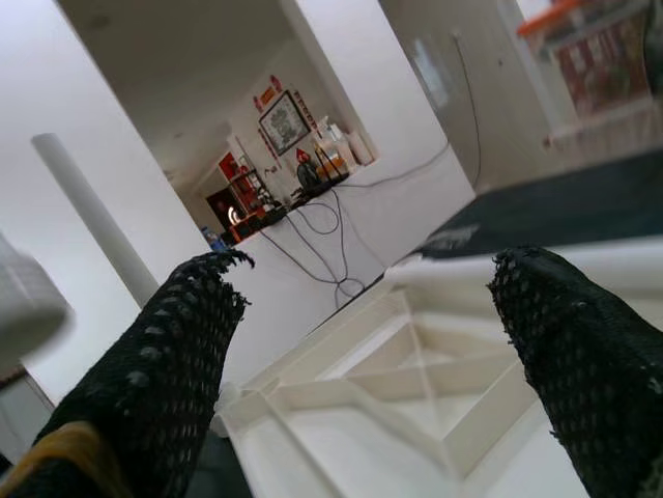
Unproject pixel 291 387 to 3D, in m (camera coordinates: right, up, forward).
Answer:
(-0.040, -0.153, 0.452)

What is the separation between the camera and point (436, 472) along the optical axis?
26.1cm

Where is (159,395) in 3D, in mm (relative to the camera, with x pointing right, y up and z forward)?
(-26, -23, 64)

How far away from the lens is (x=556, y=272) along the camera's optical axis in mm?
81

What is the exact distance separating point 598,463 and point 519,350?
0.027 metres

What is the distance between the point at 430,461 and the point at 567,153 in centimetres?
91.1

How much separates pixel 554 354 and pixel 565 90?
3.433ft

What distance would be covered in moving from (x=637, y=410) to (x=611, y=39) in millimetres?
1027

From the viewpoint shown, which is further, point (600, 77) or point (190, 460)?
point (600, 77)

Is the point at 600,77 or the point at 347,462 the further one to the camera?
the point at 600,77

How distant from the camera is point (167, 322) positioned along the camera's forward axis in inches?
2.80

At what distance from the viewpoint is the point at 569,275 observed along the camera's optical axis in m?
0.079

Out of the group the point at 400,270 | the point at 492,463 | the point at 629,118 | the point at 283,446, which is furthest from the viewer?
the point at 629,118

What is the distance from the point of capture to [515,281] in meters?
0.090

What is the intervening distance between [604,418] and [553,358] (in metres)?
0.014

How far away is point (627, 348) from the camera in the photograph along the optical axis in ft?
0.204

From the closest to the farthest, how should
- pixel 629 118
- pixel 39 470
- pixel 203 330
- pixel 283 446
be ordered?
pixel 39 470 < pixel 203 330 < pixel 283 446 < pixel 629 118

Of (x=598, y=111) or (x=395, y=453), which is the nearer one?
(x=395, y=453)

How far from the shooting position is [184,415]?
7.1cm

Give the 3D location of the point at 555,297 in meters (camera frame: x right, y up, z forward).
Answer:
(0.042, -0.009, 0.077)

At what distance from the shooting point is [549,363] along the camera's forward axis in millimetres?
78

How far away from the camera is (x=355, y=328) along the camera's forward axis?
55.0 cm

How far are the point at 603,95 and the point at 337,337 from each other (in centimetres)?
79.1
